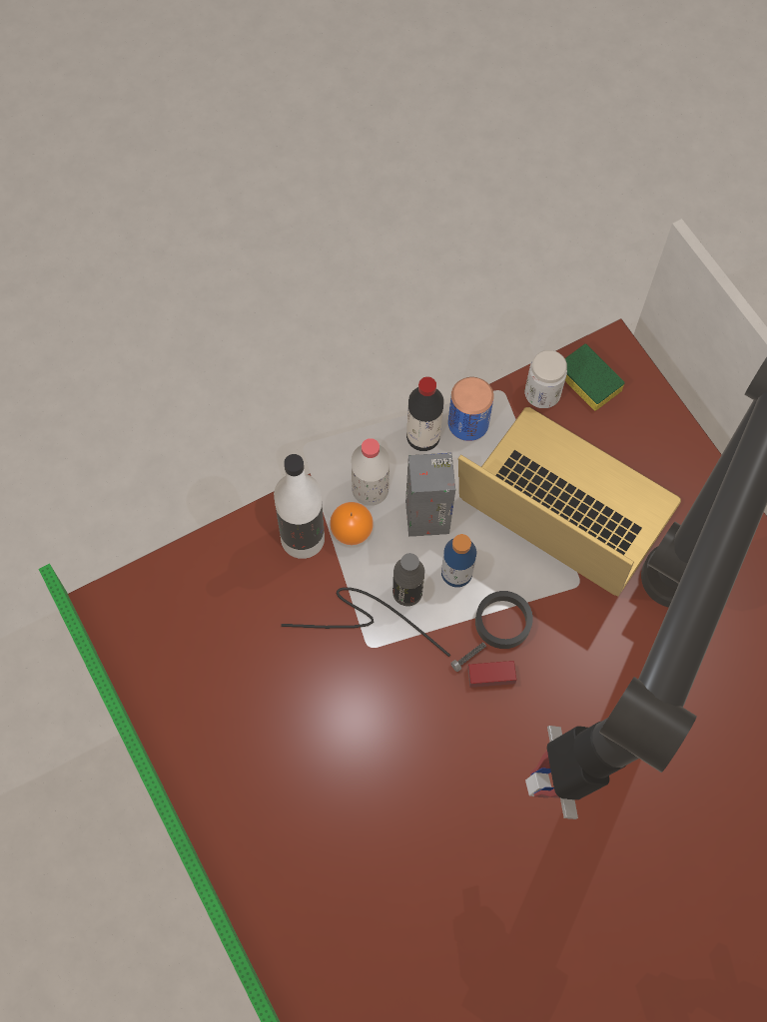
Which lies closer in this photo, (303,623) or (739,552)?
(739,552)

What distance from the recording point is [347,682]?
7.211 feet

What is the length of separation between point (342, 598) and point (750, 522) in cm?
76.4

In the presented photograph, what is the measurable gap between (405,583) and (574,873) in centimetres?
52.8

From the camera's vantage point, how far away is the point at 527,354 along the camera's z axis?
3507 millimetres

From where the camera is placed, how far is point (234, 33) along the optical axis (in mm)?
3940

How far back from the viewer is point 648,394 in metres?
2.422

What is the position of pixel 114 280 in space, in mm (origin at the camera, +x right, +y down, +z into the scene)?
(-728, -623, 3587)

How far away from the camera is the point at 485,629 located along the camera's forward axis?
221.2 centimetres

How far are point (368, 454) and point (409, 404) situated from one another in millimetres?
135

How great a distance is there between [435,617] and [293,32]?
236.4 centimetres

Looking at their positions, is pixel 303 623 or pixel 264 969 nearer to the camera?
pixel 264 969

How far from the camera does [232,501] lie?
3.328 metres

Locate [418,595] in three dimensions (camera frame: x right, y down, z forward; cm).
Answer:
(5.9, 14.2, 222.4)

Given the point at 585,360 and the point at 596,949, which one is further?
the point at 585,360

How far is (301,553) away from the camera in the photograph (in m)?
2.264

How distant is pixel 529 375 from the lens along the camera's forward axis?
2345 mm
